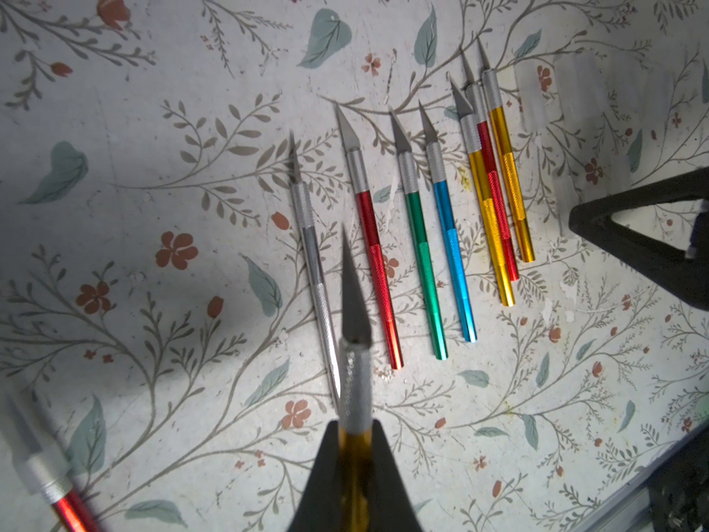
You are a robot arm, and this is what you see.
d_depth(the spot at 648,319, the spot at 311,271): 10.6 cm.
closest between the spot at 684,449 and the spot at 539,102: The spot at 539,102.
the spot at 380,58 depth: 16.0 cm.
